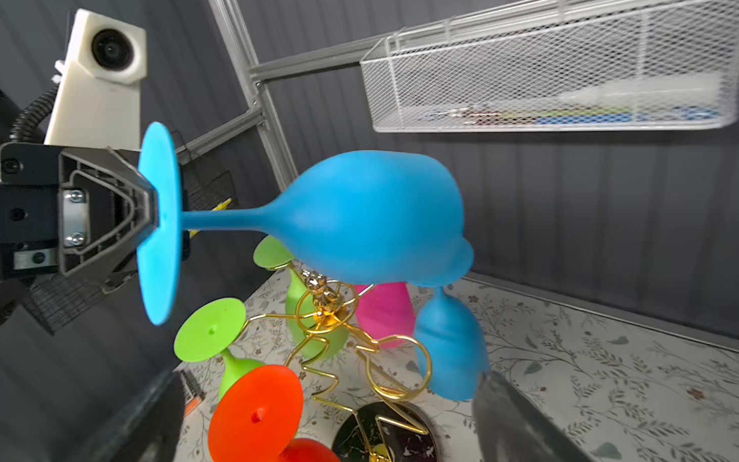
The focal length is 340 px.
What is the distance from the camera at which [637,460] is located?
46.8cm

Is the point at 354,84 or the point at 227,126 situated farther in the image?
the point at 227,126

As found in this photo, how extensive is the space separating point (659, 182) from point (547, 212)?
5.72 inches

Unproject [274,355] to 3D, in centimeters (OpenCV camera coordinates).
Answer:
(-20.1, 23.8, 70.7)

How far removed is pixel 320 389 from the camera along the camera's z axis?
2.050 ft

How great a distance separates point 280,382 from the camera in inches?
10.89

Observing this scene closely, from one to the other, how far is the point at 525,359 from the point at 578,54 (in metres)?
0.424

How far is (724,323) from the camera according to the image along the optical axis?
0.569 meters

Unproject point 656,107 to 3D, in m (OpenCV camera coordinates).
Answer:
(0.274, -0.114, 0.355)

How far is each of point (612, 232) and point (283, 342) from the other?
0.622 m

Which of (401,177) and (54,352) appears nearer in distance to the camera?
(401,177)

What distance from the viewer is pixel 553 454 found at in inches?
2.86

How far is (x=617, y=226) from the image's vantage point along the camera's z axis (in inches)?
22.33

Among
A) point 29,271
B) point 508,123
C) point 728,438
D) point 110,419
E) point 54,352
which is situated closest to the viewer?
point 29,271

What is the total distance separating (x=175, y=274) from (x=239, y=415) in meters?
0.188

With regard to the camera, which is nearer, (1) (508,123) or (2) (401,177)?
(2) (401,177)

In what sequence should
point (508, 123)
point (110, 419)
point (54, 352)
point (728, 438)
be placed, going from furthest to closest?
point (110, 419) > point (54, 352) > point (728, 438) > point (508, 123)

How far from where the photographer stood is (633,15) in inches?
12.25

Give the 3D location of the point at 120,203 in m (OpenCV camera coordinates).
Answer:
(-0.145, -0.015, 0.181)

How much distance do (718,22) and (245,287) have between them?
0.935 meters

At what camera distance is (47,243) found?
6.69 inches

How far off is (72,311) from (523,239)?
30.98 inches

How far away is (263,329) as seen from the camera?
77.0cm
